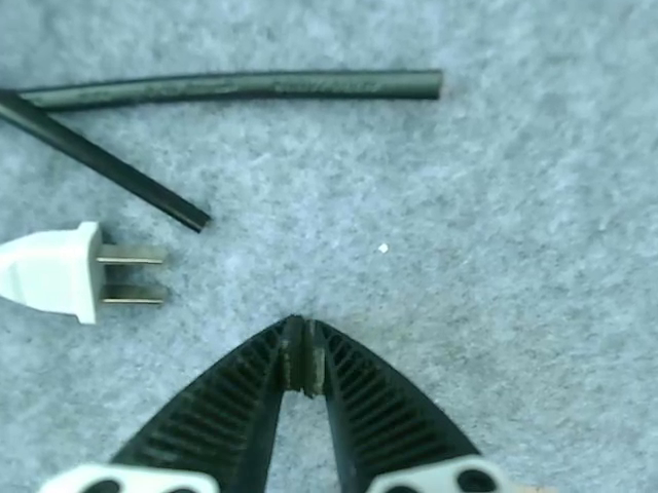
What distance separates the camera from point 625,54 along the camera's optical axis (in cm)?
9.1

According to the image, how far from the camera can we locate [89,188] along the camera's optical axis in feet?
0.351

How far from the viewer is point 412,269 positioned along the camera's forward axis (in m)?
0.115

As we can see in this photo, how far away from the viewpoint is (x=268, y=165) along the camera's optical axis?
4.05 inches

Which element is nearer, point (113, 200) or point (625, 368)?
point (113, 200)

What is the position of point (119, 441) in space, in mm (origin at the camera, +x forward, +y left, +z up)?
(152, 72, -63)

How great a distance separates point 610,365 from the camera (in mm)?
134

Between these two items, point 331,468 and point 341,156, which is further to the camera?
point 331,468

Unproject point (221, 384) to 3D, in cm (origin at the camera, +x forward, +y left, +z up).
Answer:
(9.6, 2.4, -2.8)

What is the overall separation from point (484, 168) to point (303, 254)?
4.6 centimetres

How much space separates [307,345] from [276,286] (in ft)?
0.058

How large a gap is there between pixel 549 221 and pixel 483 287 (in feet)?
0.074

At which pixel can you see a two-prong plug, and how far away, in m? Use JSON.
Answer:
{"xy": [62, 271], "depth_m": 0.104}

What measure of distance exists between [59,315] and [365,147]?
94 mm

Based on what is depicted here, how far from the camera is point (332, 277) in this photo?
0.117 meters

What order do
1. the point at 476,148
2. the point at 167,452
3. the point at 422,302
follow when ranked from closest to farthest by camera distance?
the point at 167,452 → the point at 476,148 → the point at 422,302

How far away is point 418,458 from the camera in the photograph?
0.264 ft

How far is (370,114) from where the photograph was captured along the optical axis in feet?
0.316
